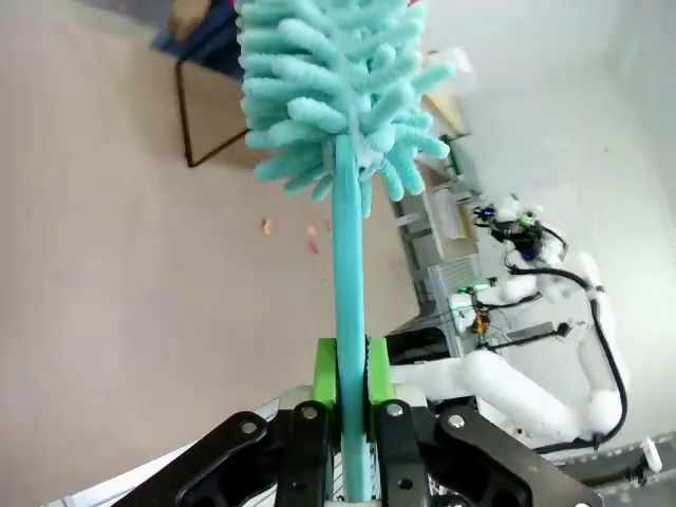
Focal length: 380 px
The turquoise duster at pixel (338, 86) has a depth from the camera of 11.8cm.
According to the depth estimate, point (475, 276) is 284.8cm from the camera.
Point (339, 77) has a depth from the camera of 11.9cm.
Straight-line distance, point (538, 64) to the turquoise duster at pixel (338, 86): 362.3cm.
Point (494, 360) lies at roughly 88.9cm from the camera.
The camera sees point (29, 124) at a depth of 32.3cm.
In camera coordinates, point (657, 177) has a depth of 254.8cm.
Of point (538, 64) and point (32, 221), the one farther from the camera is point (538, 64).
